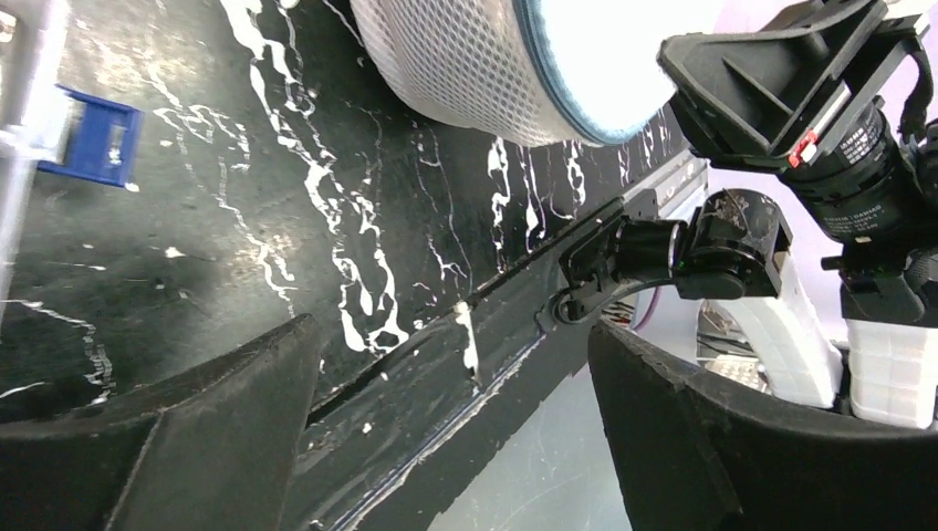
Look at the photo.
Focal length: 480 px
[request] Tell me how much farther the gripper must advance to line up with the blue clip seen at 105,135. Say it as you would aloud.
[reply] five centimetres
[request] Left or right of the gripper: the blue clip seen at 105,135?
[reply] left
